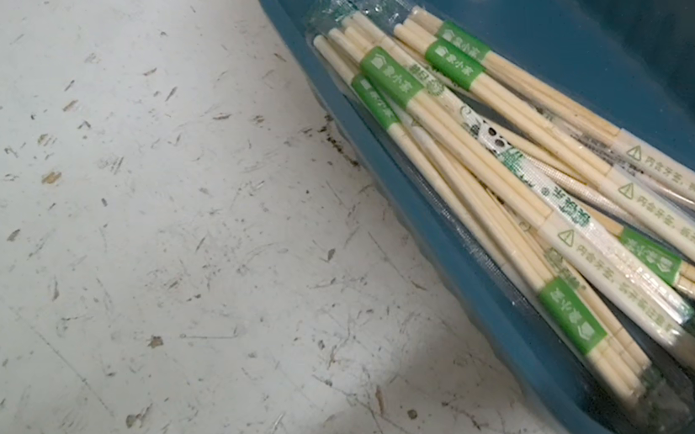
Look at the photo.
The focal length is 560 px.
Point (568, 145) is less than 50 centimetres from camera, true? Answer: yes
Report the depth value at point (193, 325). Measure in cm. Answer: about 23.3 centimetres
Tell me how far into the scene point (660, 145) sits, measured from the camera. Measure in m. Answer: about 0.242 metres
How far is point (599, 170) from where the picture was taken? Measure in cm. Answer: about 23.2 centimetres
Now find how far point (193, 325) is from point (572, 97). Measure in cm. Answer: about 18.7 centimetres
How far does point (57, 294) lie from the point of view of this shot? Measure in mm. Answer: about 244 millimetres
